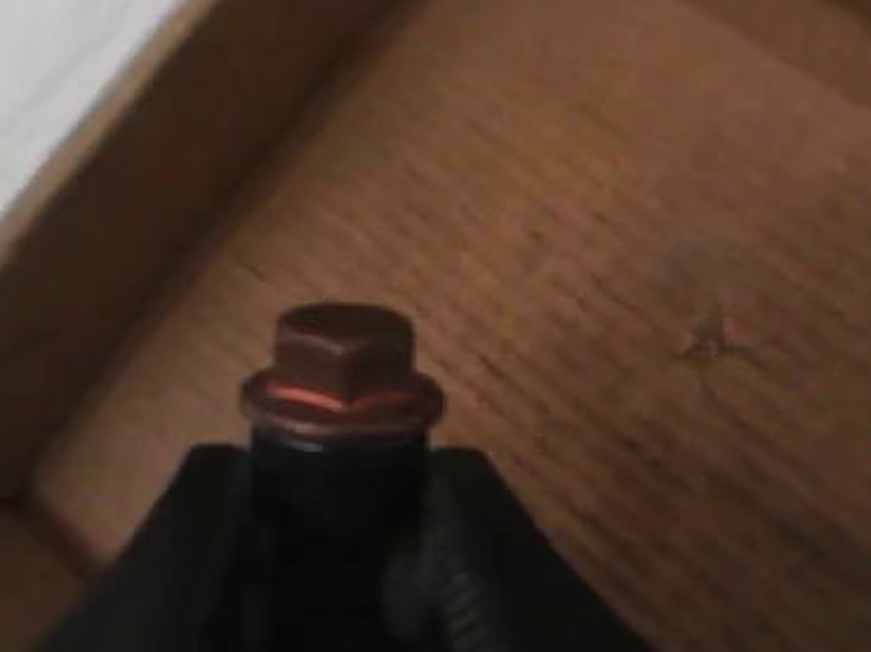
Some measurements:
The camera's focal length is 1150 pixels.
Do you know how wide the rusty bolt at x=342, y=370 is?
1.6 centimetres
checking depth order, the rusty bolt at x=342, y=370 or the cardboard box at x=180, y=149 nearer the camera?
the rusty bolt
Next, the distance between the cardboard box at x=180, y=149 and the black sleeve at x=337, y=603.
8.9 centimetres
